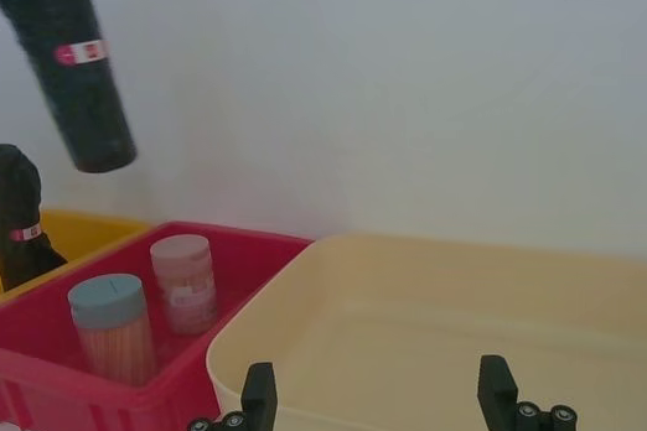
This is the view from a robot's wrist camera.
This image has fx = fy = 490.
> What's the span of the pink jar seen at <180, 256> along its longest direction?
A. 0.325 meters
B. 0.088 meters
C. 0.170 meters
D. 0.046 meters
B.
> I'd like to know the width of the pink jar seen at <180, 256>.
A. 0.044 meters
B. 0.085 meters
A.
